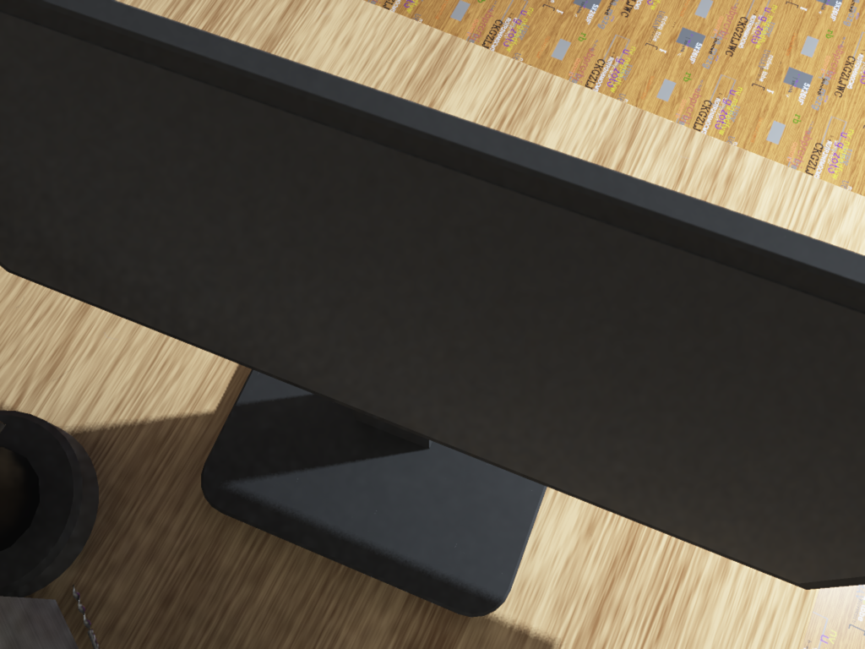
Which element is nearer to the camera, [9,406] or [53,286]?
[53,286]

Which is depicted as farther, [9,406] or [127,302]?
[9,406]

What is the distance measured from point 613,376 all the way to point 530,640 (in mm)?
313

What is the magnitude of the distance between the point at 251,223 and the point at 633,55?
135.5cm

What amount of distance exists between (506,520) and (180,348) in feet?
0.857

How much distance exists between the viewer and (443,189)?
0.637 feet

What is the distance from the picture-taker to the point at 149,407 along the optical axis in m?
0.569

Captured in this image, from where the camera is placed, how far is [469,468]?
54.4 centimetres

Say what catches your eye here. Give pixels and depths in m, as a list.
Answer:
- monitor (434, 311): 0.272 m

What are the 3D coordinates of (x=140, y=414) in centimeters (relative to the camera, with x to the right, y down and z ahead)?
(-20.4, 6.3, 56.7)

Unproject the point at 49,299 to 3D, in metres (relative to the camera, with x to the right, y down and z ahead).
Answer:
(-0.283, -0.018, 0.597)

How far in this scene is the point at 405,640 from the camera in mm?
516

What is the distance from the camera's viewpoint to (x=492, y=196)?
0.617 ft

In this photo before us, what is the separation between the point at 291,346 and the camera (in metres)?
0.396

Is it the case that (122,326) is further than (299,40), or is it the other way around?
(299,40)

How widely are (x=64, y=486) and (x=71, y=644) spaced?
0.098 meters

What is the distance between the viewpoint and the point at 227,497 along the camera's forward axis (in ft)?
1.763

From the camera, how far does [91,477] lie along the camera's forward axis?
53.8 centimetres
